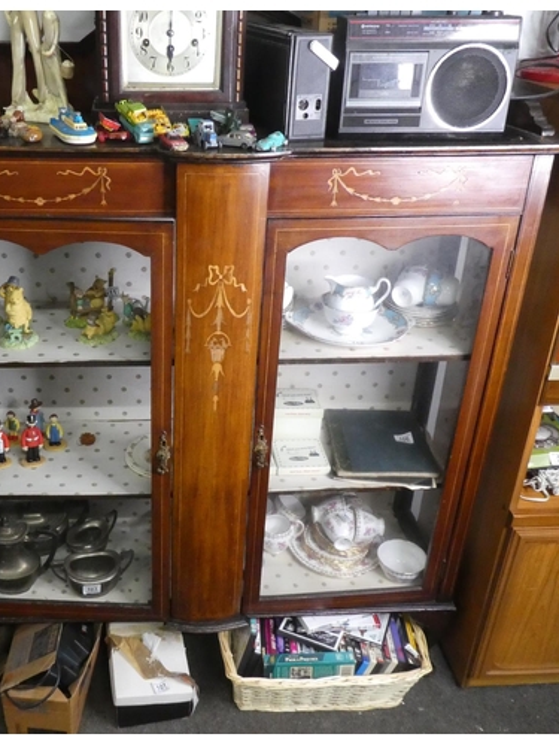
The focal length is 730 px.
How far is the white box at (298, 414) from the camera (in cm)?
168.5
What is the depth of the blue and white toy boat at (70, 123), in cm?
124.4
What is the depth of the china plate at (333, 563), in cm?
179.6
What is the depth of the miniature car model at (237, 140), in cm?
121.1
